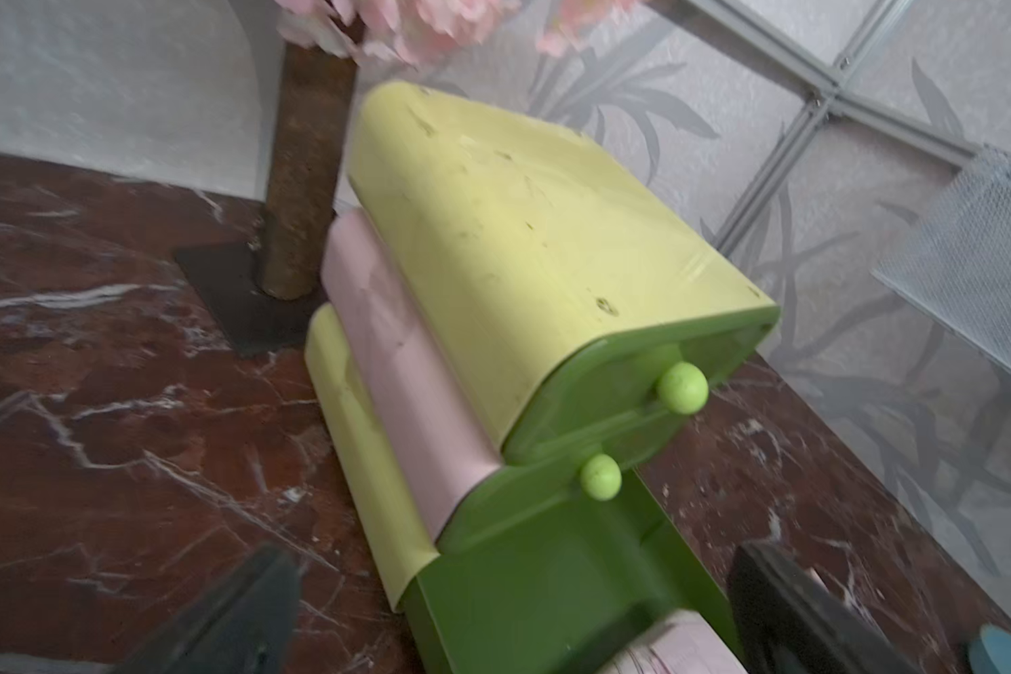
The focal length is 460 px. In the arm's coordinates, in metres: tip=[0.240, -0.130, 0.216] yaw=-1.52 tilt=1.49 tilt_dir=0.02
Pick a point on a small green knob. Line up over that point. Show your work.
Small green knob: at (684, 386)
Where the gripper would land: below the picture
Gap right in the picture ≈ 0.096 m
Gap up in the picture ≈ 0.111 m
Picture right, in the arm's axes = (cos(yaw), sin(yaw)) = (cos(-1.52), sin(-1.52)) = (0.051, -0.999)
Picture up, in the arm's axes = (-sin(yaw), cos(yaw)) = (0.999, 0.051)
Move = gap right × picture right + gap up × picture up = 0.096 × (0.051, -0.999) + 0.111 × (0.999, 0.051) = (0.116, -0.090) m
Target = tip + move = (0.240, -0.130) + (0.116, -0.090) = (0.356, -0.220) m
Length of the move = √(0.116² + (-0.090)²) = 0.147 m
Lined up already (within 0.02 m)? 0.147 ≥ 0.02, so no
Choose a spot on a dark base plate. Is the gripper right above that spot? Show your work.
Dark base plate: at (264, 323)
Where the gripper would land: below the picture
Gap right in the picture ≈ -0.146 m
Gap up in the picture ≈ 0.272 m
Picture right, in the arm's axes = (cos(yaw), sin(yaw)) = (cos(-1.52), sin(-1.52)) = (0.051, -0.999)
Picture up, in the arm's axes = (-sin(yaw), cos(yaw)) = (0.999, 0.051)
Move = gap right × picture right + gap up × picture up = -0.146 × (0.051, -0.999) + 0.272 × (0.999, 0.051) = (0.264, 0.160) m
Target = tip + move = (0.240, -0.130) + (0.264, 0.160) = (0.504, 0.030) m
Length of the move = √(0.264² + 0.160²) = 0.309 m
Lined up (within 0.02 m)? 0.309 ≥ 0.02, so no
